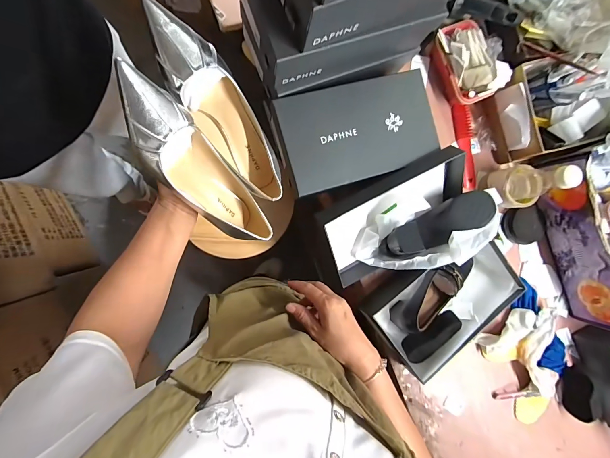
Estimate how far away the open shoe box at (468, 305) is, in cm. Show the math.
Opposite edges: (386, 348), (501, 253)
True size across the view ≈ 31.4 cm
Size in the image = √((501 - 386)² + (348 - 253)²) = 149 px
Focal length ≈ 300 px
Distance from the camera = focal length × true size / size in the image = 300 × 31.4 / 149 = 63.2 cm
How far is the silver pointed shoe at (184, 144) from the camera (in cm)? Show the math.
Opposite edges: (114, 58), (254, 240)
True size across the view ≈ 28.3 cm
Size in the image = √((254 - 114)² + (240 - 58)²) = 230 px
Distance from the camera = focal length × true size / size in the image = 300 × 28.3 / 230 = 36.9 cm
